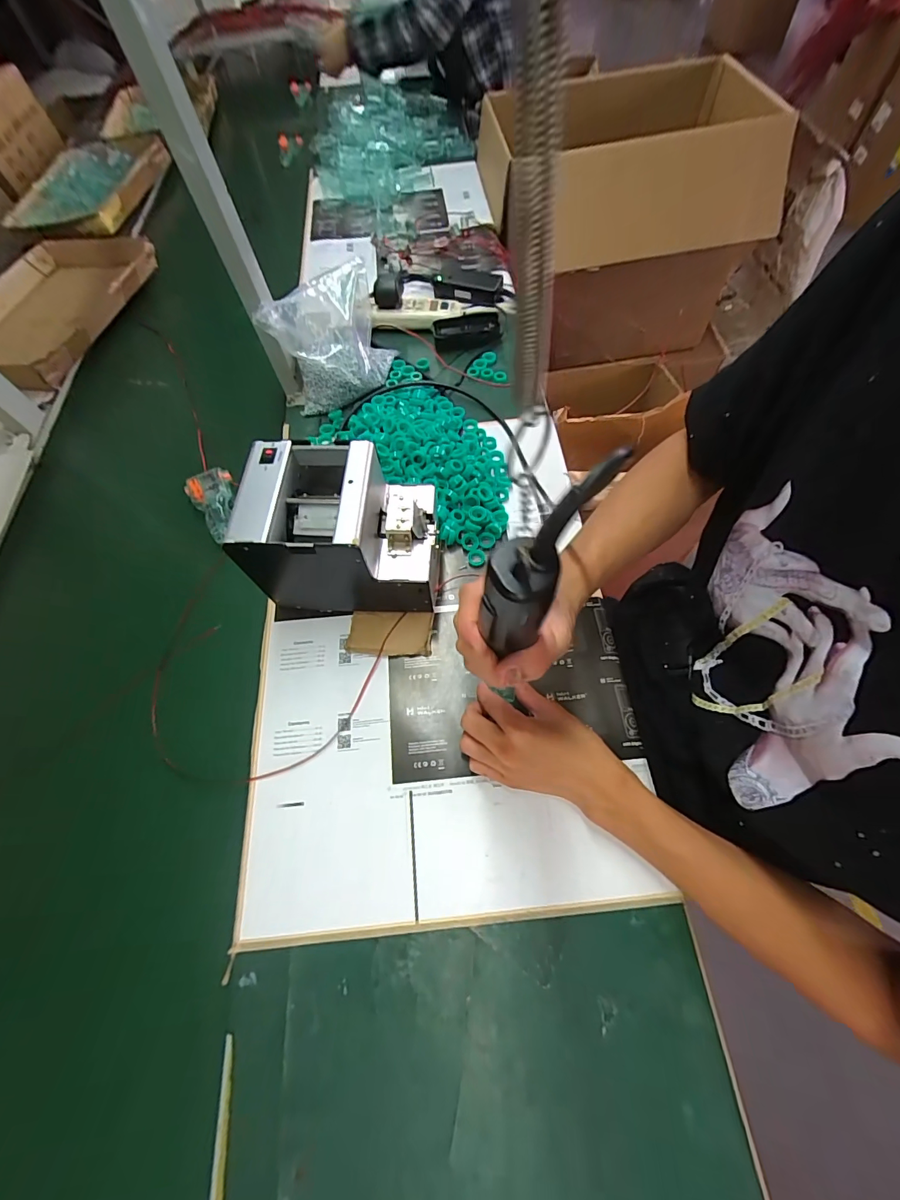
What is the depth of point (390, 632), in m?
0.492
